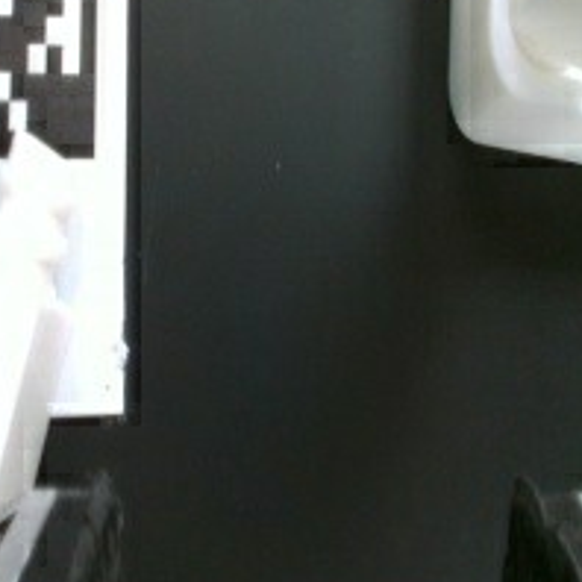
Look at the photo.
Check whether the distance from the camera to point (424, 318) is below 8.7 cm.
No
How far does point (236, 504) lie from the point of view of this shot? No need to be exact.
17 cm
From the camera's point of view, is point (480, 536) more than 10 cm away?
Yes
At what distance from the camera does point (533, 480) appear? No need to be exact.
18 cm
depth from camera for point (201, 483)
No need to be exact.
17 cm
